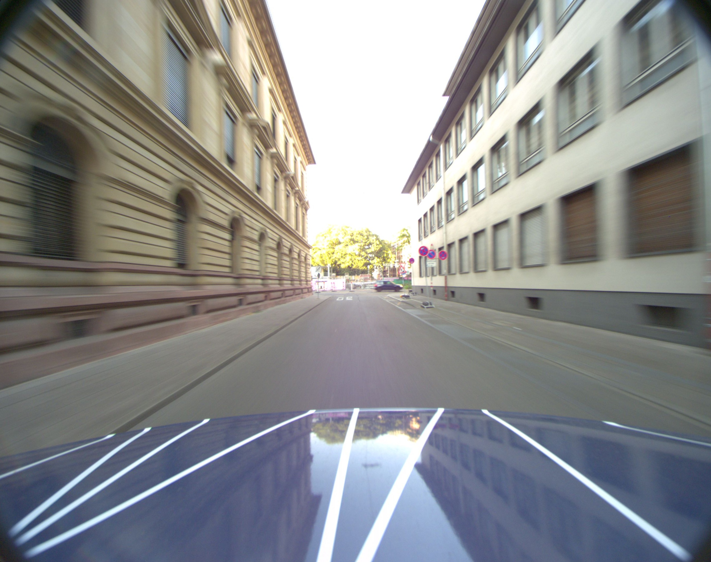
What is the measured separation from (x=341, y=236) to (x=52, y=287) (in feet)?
219

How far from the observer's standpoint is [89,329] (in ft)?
15.7

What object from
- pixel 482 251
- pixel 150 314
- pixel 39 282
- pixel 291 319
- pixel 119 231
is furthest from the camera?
pixel 482 251

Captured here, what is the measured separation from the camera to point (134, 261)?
5.89 metres

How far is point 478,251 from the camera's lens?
41.9 feet

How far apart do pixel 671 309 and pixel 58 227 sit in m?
12.5

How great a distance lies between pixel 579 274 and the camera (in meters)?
6.95

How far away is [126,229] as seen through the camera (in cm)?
566

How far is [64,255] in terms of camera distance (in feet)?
16.4

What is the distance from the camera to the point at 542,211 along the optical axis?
8374 mm

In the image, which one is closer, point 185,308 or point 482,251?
point 185,308

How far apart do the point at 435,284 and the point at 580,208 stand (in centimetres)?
1243

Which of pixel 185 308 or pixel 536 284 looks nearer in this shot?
pixel 185 308

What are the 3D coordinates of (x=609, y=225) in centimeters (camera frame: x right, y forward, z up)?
(616, 609, 142)

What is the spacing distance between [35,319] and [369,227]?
75587 mm

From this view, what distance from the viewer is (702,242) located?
14.6 ft

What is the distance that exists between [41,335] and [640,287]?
1129cm

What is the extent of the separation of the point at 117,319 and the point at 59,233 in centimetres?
196

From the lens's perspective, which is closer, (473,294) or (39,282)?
(39,282)

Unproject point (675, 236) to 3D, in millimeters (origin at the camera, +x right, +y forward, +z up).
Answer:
(6342, 4969, 949)

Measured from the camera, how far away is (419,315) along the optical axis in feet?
39.4

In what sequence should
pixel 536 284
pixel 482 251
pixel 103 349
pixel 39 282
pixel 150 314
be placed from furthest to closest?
1. pixel 482 251
2. pixel 536 284
3. pixel 150 314
4. pixel 103 349
5. pixel 39 282

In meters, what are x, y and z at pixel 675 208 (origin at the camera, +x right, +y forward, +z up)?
(6.31, 4.95, 1.48)
